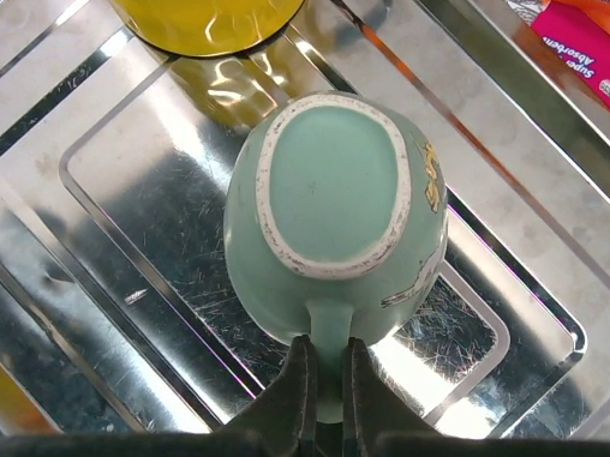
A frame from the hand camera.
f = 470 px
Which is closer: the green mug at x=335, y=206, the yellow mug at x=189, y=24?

the green mug

